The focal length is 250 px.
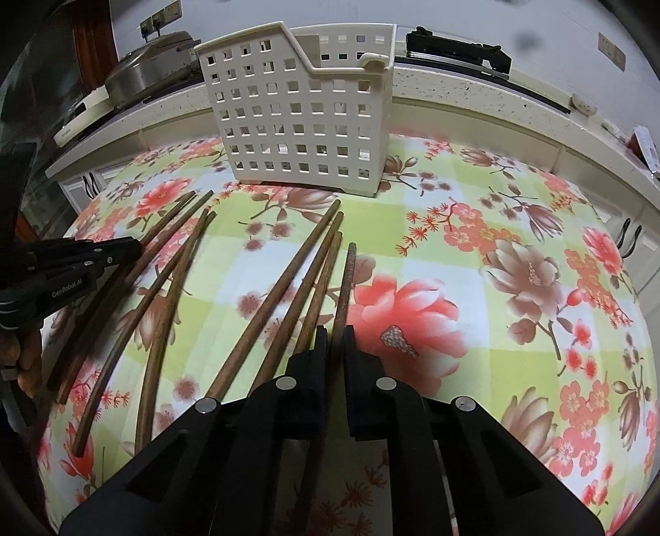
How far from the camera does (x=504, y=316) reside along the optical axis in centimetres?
13.2

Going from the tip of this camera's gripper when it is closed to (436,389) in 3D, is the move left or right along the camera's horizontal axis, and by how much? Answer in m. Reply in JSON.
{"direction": "right", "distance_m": 0.052}

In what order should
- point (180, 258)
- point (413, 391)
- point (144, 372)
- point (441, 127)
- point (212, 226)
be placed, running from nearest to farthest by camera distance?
point (413, 391)
point (144, 372)
point (180, 258)
point (212, 226)
point (441, 127)

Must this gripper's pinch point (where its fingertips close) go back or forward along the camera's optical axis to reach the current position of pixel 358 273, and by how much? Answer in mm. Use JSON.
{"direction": "forward", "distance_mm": 29}

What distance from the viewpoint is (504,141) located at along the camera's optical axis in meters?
0.249

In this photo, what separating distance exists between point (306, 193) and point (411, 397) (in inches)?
7.32

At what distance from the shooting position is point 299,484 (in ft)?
0.283

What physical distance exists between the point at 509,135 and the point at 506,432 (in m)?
0.349

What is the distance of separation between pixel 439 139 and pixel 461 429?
333mm

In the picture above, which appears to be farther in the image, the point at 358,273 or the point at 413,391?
the point at 358,273

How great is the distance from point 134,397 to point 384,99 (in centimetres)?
25.8

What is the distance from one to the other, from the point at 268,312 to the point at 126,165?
49.7 cm

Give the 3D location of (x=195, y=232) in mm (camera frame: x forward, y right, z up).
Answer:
(188, -114, 33)

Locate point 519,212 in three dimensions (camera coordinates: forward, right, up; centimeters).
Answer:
(19.4, 18.4, 5.9)

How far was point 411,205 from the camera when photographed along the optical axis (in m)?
0.199

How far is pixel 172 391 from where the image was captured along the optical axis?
11.3 centimetres

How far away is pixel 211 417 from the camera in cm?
6.1

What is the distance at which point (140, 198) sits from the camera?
25.2cm

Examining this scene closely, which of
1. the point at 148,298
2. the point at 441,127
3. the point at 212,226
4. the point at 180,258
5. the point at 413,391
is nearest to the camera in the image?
the point at 413,391

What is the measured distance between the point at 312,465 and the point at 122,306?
17.9cm

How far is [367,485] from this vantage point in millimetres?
85

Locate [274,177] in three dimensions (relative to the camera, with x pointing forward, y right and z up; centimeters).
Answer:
(21.7, -5.3, 8.8)

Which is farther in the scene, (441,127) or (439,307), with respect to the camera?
(441,127)

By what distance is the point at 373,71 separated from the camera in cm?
11.9

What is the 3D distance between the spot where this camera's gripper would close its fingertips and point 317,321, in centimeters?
1.6

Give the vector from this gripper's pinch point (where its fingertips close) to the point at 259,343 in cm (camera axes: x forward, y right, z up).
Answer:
(0.3, -4.1, -0.2)

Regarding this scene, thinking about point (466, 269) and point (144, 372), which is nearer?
point (144, 372)
